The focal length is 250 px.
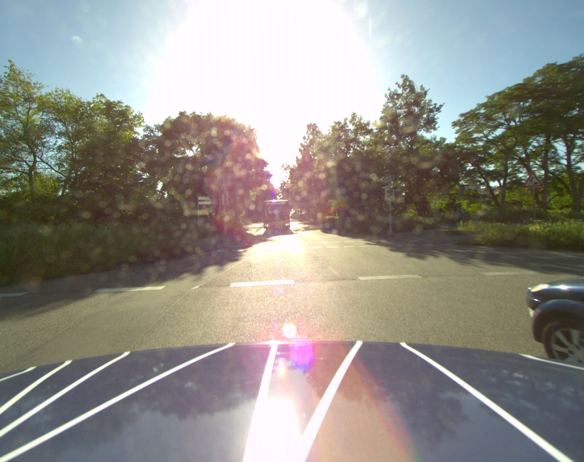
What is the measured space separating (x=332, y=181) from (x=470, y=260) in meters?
17.8

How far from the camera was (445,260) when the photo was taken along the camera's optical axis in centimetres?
839

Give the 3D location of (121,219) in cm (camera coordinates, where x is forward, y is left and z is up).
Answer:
(1781, 1285, 91)

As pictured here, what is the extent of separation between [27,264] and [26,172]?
544 inches

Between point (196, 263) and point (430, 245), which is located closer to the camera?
point (196, 263)

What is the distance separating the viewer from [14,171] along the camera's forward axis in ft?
48.5

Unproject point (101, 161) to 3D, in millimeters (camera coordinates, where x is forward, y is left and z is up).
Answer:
(19520, 16036, 5842)

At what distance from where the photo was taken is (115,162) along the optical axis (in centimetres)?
1783

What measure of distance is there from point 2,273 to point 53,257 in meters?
1.08

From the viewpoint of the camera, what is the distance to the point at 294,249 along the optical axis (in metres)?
11.1

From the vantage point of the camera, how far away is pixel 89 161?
52.3 feet

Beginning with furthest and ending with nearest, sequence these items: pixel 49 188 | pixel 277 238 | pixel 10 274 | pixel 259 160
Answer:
pixel 259 160 → pixel 49 188 → pixel 277 238 → pixel 10 274

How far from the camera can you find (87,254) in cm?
750

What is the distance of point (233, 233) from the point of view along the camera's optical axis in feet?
73.5

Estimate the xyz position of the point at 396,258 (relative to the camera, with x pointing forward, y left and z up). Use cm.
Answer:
(871, -352, -91)

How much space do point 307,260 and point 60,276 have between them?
24.1 ft

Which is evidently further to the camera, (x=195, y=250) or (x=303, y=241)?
(x=303, y=241)

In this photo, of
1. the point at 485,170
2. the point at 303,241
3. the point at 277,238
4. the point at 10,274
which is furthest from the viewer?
the point at 485,170

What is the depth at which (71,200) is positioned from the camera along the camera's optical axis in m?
19.0

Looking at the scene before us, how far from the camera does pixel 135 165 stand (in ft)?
59.6

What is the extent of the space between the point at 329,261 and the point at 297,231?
47.9ft

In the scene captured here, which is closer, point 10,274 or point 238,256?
point 10,274

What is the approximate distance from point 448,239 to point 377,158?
17.5 meters
